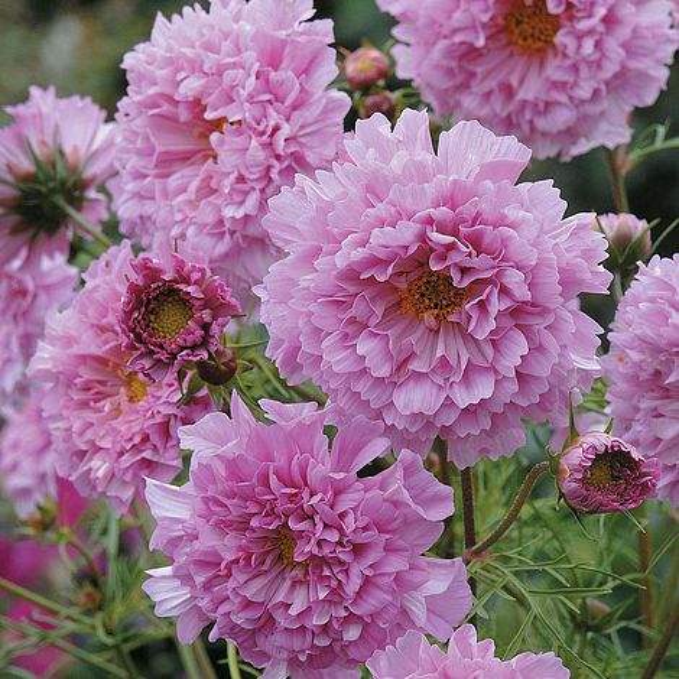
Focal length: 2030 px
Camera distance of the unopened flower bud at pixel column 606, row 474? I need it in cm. 41.6
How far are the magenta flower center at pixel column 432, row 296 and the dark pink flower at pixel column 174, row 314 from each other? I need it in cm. 5.5
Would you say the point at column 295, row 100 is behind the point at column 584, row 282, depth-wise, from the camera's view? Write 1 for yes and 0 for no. 1
